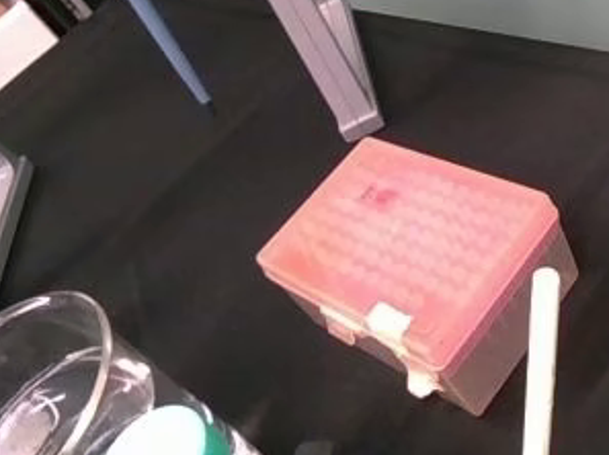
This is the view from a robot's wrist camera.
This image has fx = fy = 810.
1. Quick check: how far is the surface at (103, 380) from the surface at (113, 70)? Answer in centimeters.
Around 50.6 centimeters.
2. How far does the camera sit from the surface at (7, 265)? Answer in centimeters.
Around 59.7 centimeters.
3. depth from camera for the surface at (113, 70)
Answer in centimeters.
Around 73.3 centimeters.
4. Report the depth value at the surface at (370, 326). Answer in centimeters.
Around 31.8 centimeters.
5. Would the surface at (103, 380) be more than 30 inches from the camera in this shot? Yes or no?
No.
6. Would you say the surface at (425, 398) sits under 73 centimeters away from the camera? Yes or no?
Yes.
